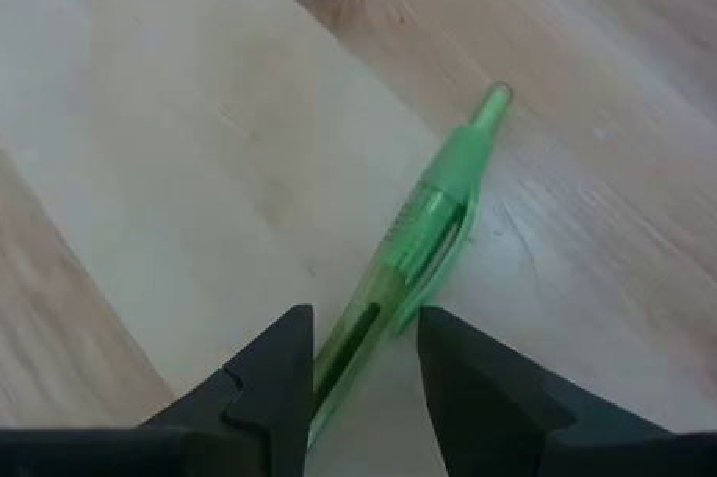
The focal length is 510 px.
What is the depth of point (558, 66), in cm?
11.7
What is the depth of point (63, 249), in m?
0.13
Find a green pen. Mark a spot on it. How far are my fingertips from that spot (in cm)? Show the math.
Where the fingertips would meet: at (368, 324), depth ≈ 10.9 cm
Green pen: at (409, 268), depth ≈ 10.8 cm
Ahead = object depth − fingertip depth = 10.8 − 10.9 = -0.1 cm
Right of the fingertips ≈ 0.9 cm
Down from the fingertips ≈ -1.2 cm
Distance = √(ahead² + right² + down²) = √((-0.1)² + 0.9² + (-1.2)²) = 1.5 cm
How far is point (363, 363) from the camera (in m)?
0.11
